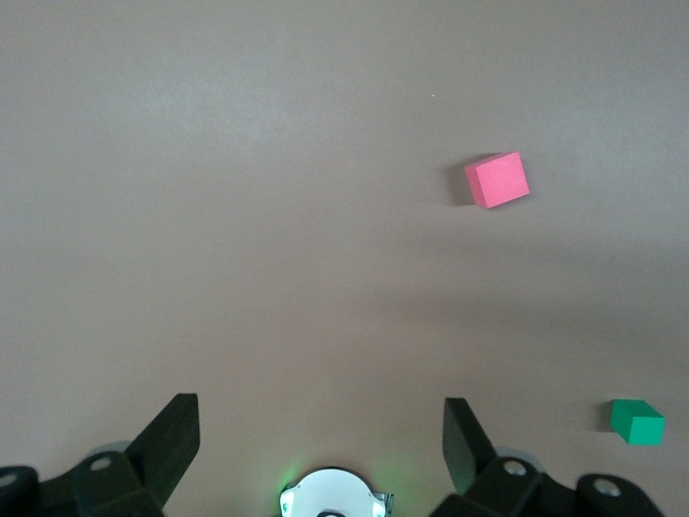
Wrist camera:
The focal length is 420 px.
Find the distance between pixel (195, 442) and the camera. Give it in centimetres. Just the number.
15.2
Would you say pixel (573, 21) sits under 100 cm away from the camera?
Yes.
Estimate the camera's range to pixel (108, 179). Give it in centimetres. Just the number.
63.3
